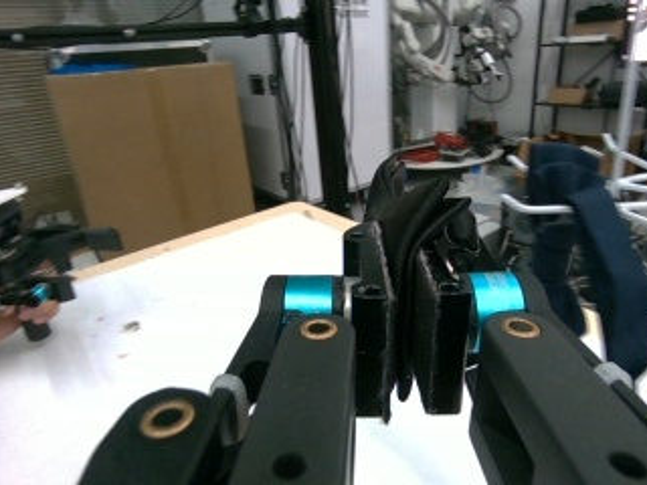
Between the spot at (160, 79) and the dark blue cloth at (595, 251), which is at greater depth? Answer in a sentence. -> Checking the spot at (160, 79) against the dark blue cloth at (595, 251), the farther from the camera turns out to be the spot at (160, 79).
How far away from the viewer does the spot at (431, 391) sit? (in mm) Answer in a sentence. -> Looking through the camera, the spot at (431, 391) is about 86 millimetres away.
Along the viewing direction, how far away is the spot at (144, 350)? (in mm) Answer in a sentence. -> The distance from the camera to the spot at (144, 350) is 477 millimetres.
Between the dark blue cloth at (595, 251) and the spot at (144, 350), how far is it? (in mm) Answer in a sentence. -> The direct distance between the spot at (144, 350) and the dark blue cloth at (595, 251) works out to 440 millimetres.
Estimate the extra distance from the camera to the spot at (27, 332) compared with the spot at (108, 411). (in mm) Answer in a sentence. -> The depth of the spot at (27, 332) exceeds that of the spot at (108, 411) by 88 millimetres.
